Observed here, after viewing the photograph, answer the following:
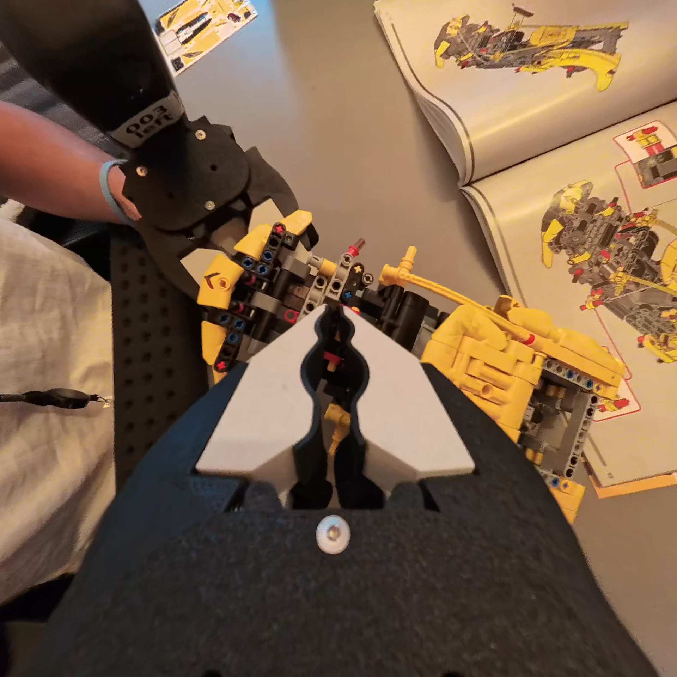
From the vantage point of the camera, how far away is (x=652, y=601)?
18.1 cm

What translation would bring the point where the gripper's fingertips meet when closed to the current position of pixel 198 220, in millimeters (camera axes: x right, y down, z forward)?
(-83, -55, 17)

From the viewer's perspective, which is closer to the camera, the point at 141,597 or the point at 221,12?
the point at 141,597

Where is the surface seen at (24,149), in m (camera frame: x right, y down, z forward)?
(-0.293, -0.176, 0.265)

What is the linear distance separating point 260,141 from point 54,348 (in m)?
0.30

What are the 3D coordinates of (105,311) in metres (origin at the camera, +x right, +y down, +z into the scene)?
(-0.267, -0.031, 0.326)

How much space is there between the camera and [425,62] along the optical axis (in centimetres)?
29.1

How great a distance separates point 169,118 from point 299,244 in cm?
9.6

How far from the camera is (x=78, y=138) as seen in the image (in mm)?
275

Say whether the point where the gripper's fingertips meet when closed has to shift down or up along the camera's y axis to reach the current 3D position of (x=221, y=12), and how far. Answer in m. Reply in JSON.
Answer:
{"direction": "up", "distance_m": 0.419}

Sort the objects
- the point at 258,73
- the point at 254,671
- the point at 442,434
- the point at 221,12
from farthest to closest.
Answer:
the point at 221,12
the point at 258,73
the point at 442,434
the point at 254,671

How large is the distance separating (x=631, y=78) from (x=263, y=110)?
0.34 m

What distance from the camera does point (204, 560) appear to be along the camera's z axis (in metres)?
0.05

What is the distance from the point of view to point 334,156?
0.30 meters

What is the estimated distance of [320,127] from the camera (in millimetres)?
310

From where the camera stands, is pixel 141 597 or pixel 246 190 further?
pixel 246 190

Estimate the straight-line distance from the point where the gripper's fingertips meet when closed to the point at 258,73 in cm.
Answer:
37.4

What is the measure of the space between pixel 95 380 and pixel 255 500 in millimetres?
341

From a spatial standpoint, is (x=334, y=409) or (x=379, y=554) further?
(x=334, y=409)

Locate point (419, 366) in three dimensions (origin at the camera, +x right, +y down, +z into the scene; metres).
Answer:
(0.027, 0.009, 0.094)

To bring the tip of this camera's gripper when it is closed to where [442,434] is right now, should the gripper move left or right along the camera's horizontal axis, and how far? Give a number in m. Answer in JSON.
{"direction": "right", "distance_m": 0.027}

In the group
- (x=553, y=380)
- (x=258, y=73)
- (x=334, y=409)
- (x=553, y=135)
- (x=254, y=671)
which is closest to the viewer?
(x=254, y=671)

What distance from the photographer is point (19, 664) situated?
29.3 cm

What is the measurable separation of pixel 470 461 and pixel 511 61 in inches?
13.76

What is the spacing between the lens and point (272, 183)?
178 mm

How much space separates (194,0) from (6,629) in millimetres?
802

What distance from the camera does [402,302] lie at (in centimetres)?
15.1
